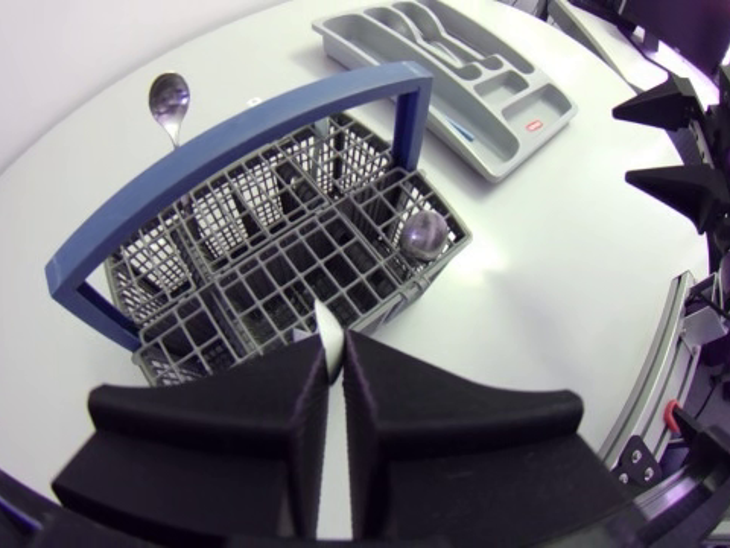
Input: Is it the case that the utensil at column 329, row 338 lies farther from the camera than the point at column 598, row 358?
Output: no
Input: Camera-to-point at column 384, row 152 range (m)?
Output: 0.238 m
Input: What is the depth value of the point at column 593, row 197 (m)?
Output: 0.411 m
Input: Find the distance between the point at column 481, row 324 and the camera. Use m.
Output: 0.325 m
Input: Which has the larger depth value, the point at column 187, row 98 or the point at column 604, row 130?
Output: the point at column 604, row 130
